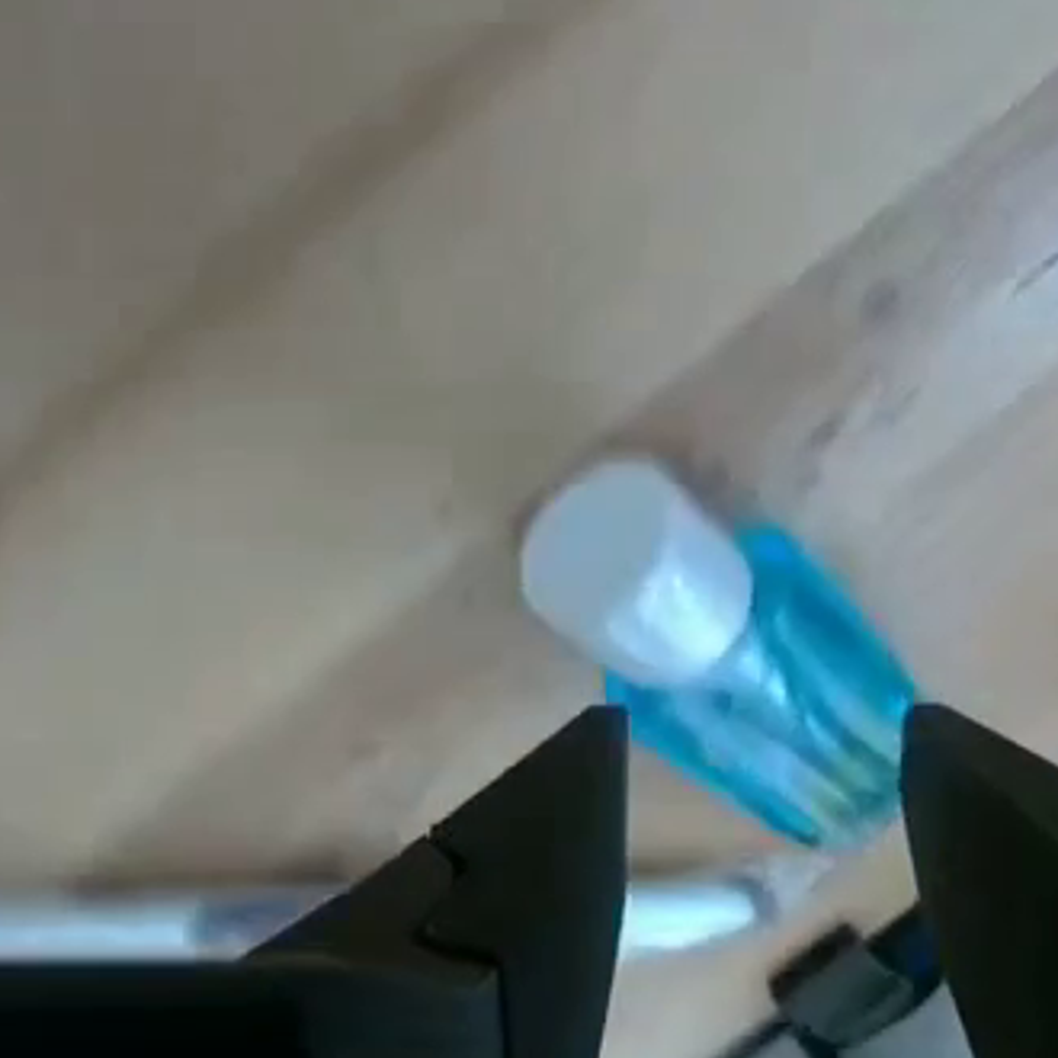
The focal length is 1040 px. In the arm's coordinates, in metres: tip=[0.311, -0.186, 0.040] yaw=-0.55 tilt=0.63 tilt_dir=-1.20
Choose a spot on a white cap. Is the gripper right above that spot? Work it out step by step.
White cap: pixel (633, 562)
Going straight down, the gripper lands at: (632, 585)
Offset right in the picture: about 0.001 m
Offset up in the picture: about 0.002 m
Picture right, in the arm's axes = (cos(yaw), sin(yaw)) = (cos(-0.55), sin(-0.55)) = (0.853, -0.523)
Picture up, in the arm's axes = (-sin(yaw), cos(yaw)) = (0.523, 0.853)
Move = offset right * picture right + offset up * picture up = 0.001 * (0.853, -0.523) + 0.002 * (0.523, 0.853) = (0.002, 0.001) m
Target = tip + move = (0.311, -0.186) + (0.002, 0.001) = (0.313, -0.185) m
Length of the move = sqrt(0.002^2 + 0.001^2) = 0.002 m
Lined up (within 0.02 m)? 0.002 < 0.02, so yes
